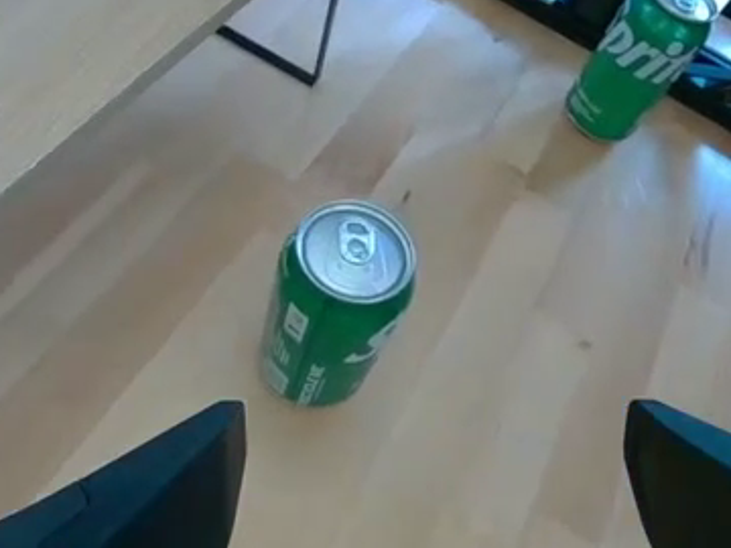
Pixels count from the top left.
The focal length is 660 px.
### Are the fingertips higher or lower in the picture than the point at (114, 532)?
higher

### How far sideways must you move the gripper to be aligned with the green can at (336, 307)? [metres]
left by 0.024

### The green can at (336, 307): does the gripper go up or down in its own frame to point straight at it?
down

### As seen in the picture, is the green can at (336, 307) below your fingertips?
no

